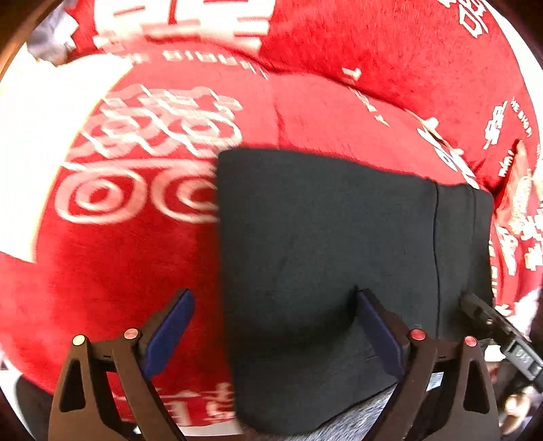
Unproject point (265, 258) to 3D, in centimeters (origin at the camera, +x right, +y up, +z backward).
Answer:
(-0.4, -1.5, -11.4)

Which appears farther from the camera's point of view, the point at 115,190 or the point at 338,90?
the point at 338,90

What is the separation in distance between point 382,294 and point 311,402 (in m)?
0.079

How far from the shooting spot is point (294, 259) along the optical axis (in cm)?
11.4

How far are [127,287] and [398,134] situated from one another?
438mm

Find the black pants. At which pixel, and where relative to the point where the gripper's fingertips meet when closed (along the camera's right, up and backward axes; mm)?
(332, 244), offset (35, 27, 12)

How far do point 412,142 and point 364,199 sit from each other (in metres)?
0.321

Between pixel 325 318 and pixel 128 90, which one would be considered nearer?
pixel 325 318

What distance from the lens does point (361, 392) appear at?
0.308 ft

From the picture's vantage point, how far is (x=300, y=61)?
0.303 metres

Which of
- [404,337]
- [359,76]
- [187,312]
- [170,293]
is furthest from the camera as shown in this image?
[359,76]

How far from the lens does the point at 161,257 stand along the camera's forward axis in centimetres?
13.0

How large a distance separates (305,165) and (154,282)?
0.129m

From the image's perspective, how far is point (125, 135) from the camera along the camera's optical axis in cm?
14.2

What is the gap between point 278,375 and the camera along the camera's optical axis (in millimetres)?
96

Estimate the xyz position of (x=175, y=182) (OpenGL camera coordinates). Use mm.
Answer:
(-77, 38, -150)

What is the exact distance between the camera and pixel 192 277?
0.135 metres

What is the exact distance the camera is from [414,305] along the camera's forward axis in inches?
4.49

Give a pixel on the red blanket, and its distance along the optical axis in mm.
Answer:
(128,258), 120 mm
